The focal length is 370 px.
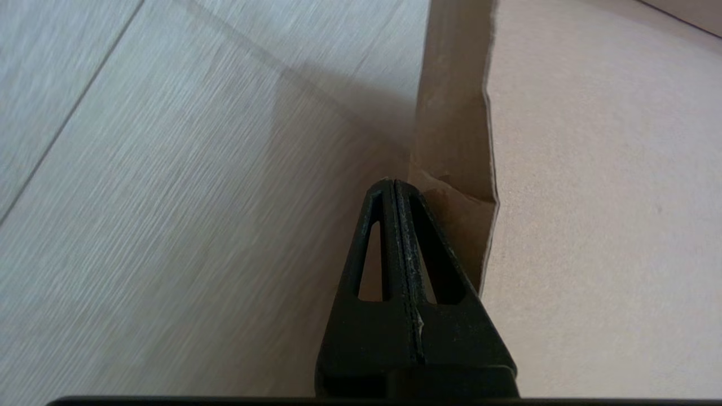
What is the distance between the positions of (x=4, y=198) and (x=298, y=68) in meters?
0.178

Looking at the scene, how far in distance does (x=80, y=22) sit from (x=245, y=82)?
88mm

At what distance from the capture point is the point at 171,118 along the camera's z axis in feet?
0.712

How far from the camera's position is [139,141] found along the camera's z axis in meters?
0.210

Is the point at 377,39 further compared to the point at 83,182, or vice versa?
the point at 377,39

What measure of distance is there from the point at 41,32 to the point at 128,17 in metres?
0.041

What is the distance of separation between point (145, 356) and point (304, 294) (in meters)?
0.104

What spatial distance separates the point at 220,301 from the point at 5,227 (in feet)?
0.381

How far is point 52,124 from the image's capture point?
19.1 centimetres

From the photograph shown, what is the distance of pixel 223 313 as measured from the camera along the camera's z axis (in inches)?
9.40

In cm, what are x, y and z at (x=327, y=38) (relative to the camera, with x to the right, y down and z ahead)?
(-2.4, -12.0, 25.7)

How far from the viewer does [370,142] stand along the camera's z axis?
0.277 m

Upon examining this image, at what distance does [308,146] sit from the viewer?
256mm

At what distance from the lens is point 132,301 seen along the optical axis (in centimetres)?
21.6

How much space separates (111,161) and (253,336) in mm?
140

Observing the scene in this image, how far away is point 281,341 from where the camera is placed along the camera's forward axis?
25.6cm

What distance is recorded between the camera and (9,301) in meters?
0.189

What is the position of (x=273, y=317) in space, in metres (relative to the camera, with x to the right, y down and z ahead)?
(-0.061, 0.076, 0.253)

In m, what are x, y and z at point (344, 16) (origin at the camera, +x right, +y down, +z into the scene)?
(-0.012, -0.138, 0.262)
